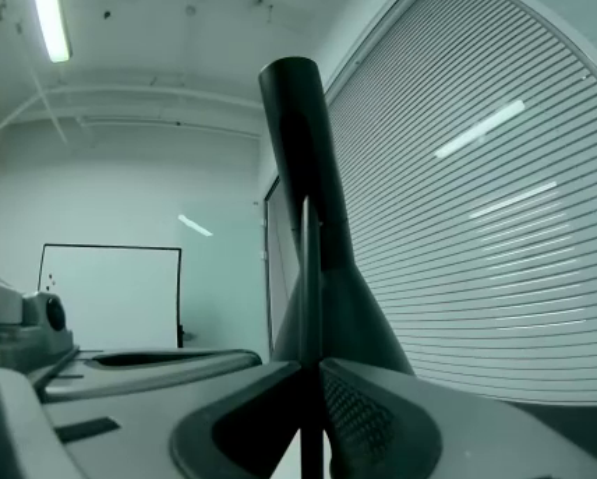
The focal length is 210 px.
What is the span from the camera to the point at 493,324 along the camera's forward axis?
31.4cm

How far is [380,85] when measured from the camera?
696 millimetres

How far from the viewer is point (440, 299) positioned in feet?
1.450

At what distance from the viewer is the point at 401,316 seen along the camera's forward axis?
544mm

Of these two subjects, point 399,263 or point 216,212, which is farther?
point 216,212

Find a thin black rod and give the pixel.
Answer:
(310, 467)

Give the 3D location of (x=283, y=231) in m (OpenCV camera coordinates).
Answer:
(-0.131, -0.076, 1.890)

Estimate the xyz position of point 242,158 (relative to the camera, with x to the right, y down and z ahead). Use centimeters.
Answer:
(-64.3, -92.0, 232.9)

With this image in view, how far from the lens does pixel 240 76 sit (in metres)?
1.966

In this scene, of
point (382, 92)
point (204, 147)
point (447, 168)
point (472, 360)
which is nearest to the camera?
point (472, 360)

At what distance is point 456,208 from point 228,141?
8.241 ft

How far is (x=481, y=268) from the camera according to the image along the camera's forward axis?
35.7cm

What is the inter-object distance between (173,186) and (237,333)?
1.547 metres

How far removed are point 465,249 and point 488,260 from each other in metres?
0.061

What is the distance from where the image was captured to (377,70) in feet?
2.340

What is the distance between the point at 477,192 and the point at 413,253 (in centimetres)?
23.2

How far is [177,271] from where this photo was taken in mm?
1414
